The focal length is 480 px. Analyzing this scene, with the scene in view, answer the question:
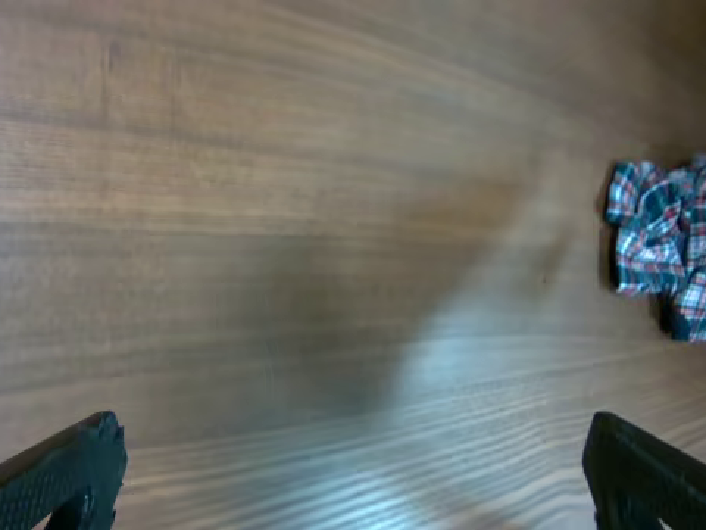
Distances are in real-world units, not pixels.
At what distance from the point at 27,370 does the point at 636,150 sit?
645 millimetres

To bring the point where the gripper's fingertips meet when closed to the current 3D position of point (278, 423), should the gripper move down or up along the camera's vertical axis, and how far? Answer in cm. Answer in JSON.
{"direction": "down", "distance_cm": 6.7}

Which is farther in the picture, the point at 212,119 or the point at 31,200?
the point at 212,119

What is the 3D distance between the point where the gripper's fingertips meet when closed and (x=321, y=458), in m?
0.245

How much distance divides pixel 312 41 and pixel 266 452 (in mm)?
275

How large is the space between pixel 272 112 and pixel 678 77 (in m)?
0.640

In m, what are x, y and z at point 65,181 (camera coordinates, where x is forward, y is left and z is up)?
(0.244, 0.147, 0.043)

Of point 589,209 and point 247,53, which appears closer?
point 247,53

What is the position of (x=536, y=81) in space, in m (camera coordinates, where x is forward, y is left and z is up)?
(0.471, -0.182, 0.182)

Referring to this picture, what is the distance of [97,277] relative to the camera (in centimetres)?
25.1

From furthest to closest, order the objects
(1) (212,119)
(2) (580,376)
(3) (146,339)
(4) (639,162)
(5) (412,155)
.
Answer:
(4) (639,162), (2) (580,376), (5) (412,155), (1) (212,119), (3) (146,339)

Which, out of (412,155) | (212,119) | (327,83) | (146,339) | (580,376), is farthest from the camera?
(580,376)

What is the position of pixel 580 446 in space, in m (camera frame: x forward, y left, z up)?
(0.487, -0.234, -0.188)

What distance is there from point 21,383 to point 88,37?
0.181 metres

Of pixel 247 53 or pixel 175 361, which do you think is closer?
pixel 175 361

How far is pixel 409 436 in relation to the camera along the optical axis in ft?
1.188

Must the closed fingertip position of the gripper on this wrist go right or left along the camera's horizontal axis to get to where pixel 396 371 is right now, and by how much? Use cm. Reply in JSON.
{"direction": "right", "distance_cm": 3.2}

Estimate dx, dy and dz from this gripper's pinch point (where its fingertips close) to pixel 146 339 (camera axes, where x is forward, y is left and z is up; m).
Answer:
(0.167, 0.114, -0.007)

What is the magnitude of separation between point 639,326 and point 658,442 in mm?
569

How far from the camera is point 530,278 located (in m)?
0.451

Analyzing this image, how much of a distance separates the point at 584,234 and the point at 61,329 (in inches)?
18.97

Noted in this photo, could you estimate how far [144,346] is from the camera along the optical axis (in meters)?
0.262

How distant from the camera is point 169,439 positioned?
266mm

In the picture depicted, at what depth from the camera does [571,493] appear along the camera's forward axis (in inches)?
18.68

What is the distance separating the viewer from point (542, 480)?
449mm

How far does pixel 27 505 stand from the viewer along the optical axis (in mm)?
69

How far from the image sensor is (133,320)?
0.259 meters
